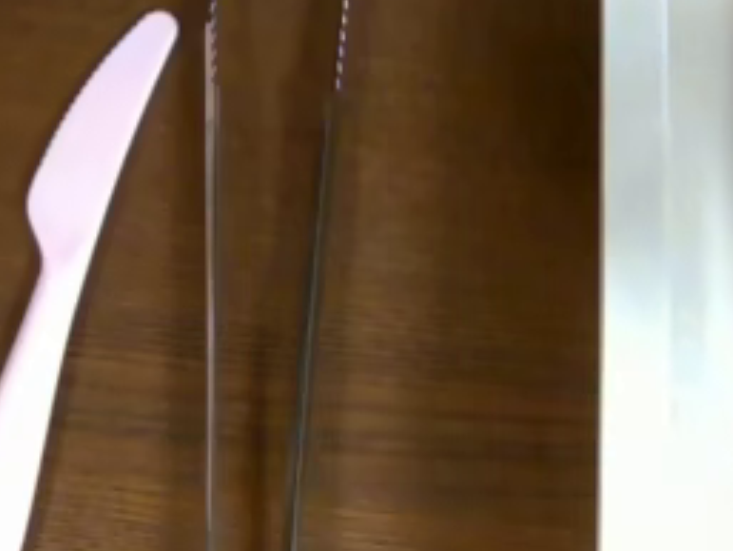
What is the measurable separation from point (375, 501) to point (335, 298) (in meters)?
0.06

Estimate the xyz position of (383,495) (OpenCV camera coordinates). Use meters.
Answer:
(0.005, 0.061, 0.259)

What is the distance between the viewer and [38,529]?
24.5 cm

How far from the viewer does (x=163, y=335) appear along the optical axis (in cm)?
25.8

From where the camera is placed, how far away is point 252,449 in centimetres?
25.6

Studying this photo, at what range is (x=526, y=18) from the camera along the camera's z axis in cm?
29.0

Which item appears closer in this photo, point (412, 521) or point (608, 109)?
point (608, 109)

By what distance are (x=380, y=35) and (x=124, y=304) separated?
111 millimetres

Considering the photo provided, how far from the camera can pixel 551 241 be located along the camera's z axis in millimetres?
278

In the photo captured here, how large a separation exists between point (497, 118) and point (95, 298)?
0.13 metres

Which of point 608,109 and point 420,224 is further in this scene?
point 420,224

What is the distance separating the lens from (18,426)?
24.5 cm

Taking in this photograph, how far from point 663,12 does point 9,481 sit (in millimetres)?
210

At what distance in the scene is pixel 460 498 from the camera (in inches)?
10.30

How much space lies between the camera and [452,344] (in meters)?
0.27

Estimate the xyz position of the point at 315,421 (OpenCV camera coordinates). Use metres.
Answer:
(-0.014, 0.041, 0.260)

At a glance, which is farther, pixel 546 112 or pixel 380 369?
pixel 546 112
